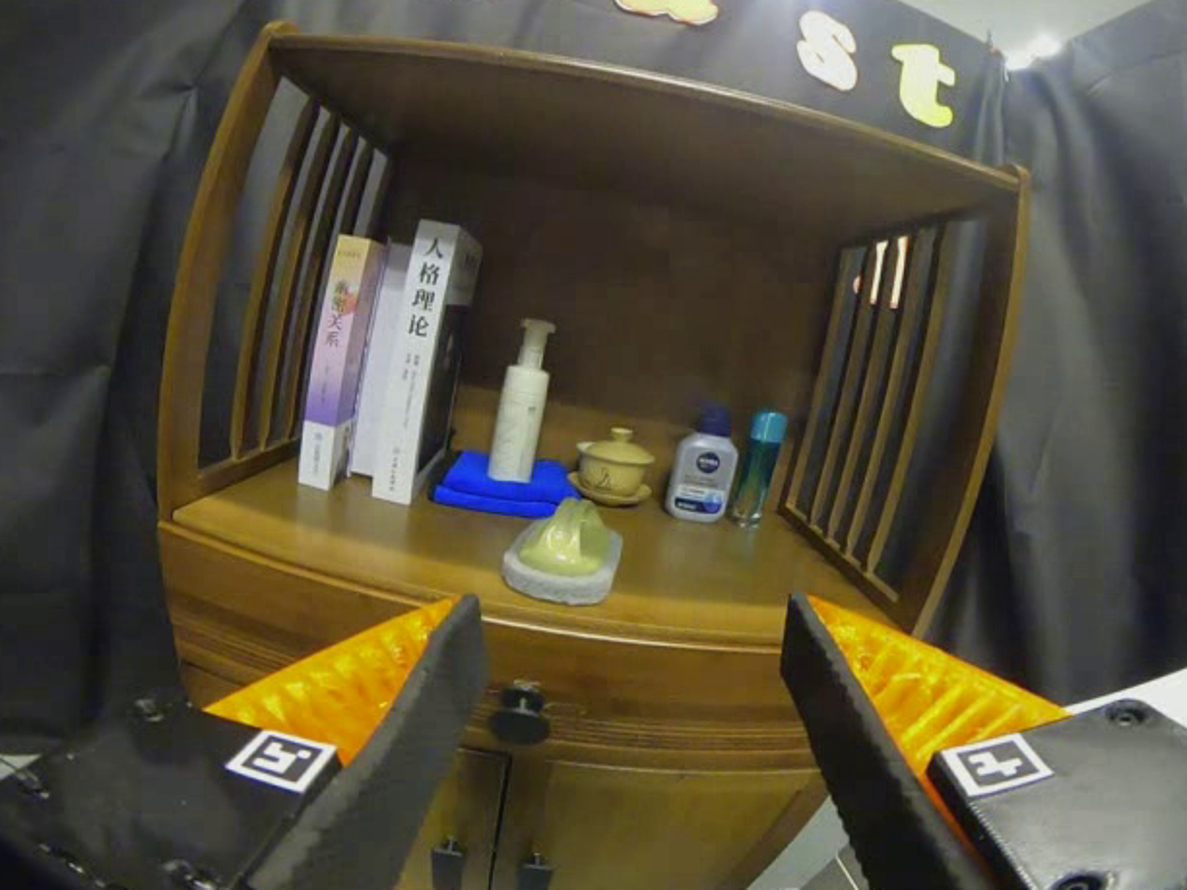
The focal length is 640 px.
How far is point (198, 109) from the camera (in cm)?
75.9
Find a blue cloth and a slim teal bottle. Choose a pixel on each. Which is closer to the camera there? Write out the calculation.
Blue cloth: pixel (470, 491), depth ≈ 52.6 cm
Slim teal bottle: pixel (763, 443), depth ≈ 62.8 cm
Depths: 52.6 < 62.8
Closer: blue cloth
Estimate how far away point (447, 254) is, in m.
0.487
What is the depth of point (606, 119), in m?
0.436
